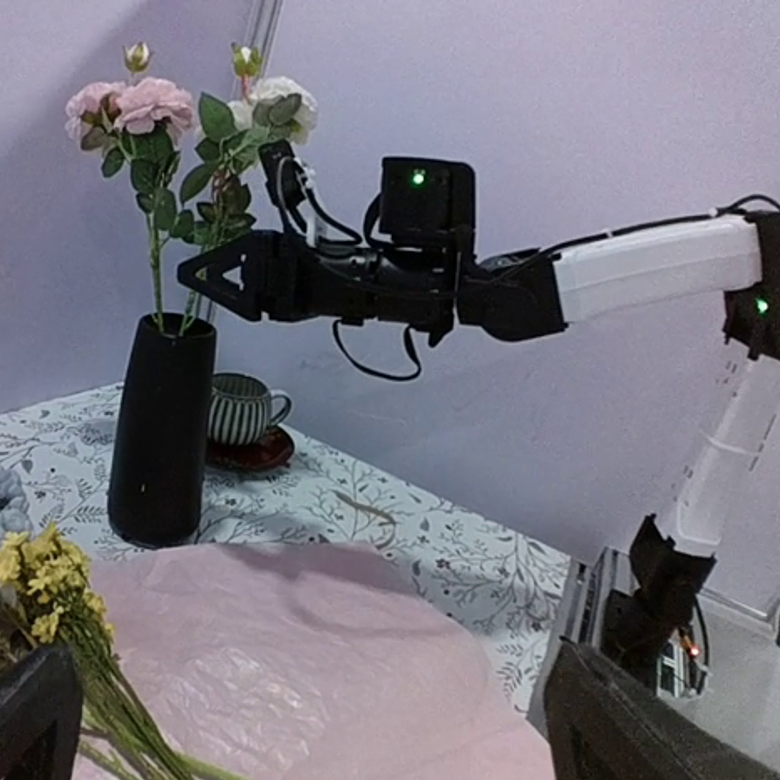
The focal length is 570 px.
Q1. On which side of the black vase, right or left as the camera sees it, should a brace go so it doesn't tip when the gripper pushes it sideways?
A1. Left.

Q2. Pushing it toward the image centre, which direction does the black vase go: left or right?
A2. Right.

